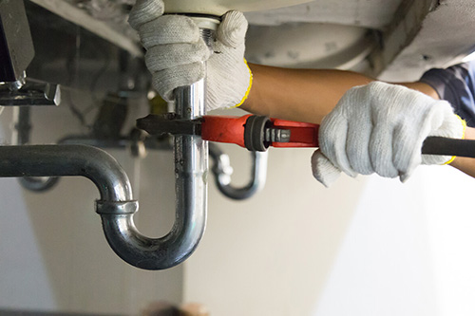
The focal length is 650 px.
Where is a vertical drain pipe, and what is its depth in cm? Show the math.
Pixel: (184, 190)
Edge pixels: (146, 268), (217, 19)
Size in the image = √((217 − 146)² + (268 − 19)²) = 259 px
Real size ≈ 27.8 cm
Distance = focal length × real size ÷ size in the image = 650 × 27.8 ÷ 259 = 69.8 cm
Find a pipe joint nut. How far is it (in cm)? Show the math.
Pixel: (117, 207)
Edge pixels: (96, 208), (138, 207)
Size in the image = √((138 − 96)² + (208 − 207)²) = 42 px
Real size ≈ 4.4 cm
Distance = focal length × real size ÷ size in the image = 650 × 4.4 ÷ 42 = 68.1 cm
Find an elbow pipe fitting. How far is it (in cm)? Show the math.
Pixel: (227, 171)
Edge pixels: (213, 166), (265, 181)
Size in the image = √((265 − 213)² + (181 − 166)²) = 54 px
Real size ≈ 11.4 cm
Distance = focal length × real size ÷ size in the image = 650 × 11.4 ÷ 54 = 137.2 cm
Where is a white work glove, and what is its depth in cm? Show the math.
Pixel: (382, 133)
Edge pixels: (313, 154), (454, 114)
Size in the image = √((454 − 313)² + (154 − 114)²) = 147 px
Real size ≈ 13.3 cm
Distance = focal length × real size ÷ size in the image = 650 × 13.3 ÷ 147 = 58.8 cm
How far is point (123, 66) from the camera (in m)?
1.40
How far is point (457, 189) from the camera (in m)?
1.68
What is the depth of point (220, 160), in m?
1.38
